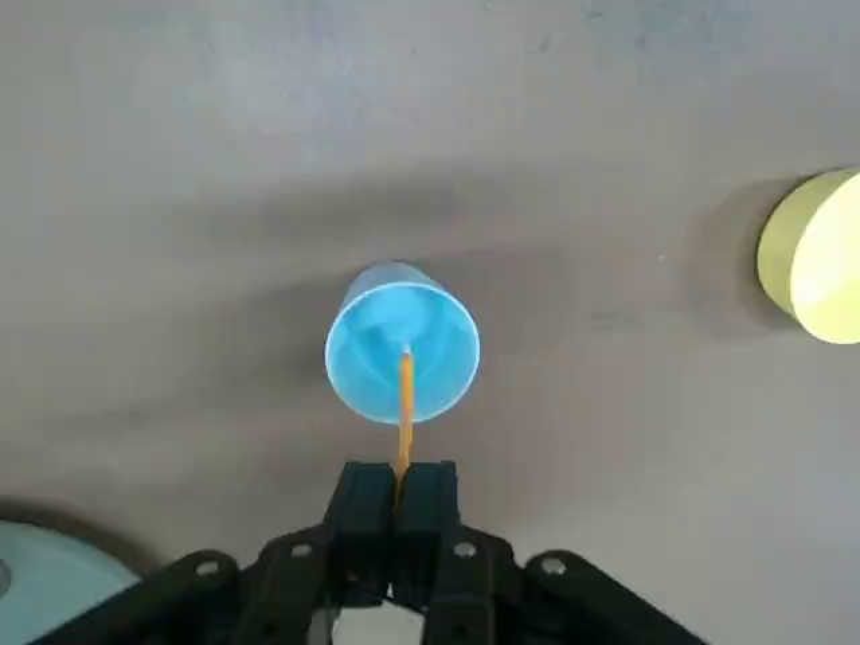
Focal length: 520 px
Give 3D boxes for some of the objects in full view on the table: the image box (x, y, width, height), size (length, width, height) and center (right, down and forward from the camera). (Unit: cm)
1. blue cup: [325, 262, 155, 163]; [7.6, 7.3, 7.9]; [-1.9, 0.2, 29.5] cm

